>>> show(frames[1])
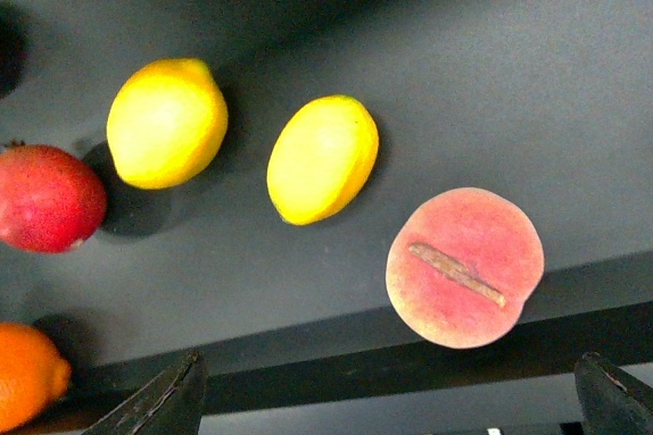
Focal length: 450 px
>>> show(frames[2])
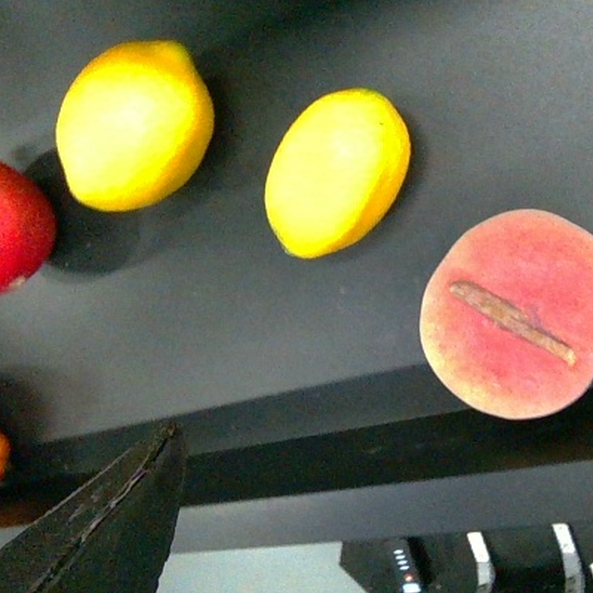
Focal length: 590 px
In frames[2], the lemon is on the left.
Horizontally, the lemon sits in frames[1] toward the left.
